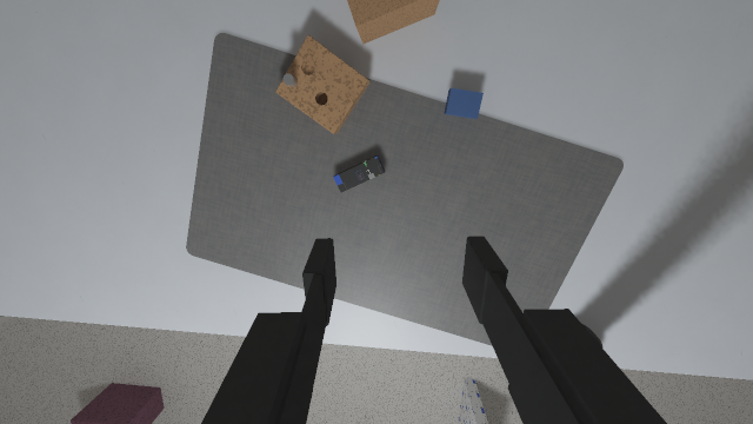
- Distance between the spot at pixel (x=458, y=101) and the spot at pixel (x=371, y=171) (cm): 14.6
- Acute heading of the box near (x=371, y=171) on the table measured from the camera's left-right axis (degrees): 25
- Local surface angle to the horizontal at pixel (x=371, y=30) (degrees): 90
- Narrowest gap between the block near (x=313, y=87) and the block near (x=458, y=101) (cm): 10.6
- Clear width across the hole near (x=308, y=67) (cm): 1.8
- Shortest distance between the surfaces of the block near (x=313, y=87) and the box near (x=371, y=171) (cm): 5.1
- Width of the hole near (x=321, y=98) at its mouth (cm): 1.6
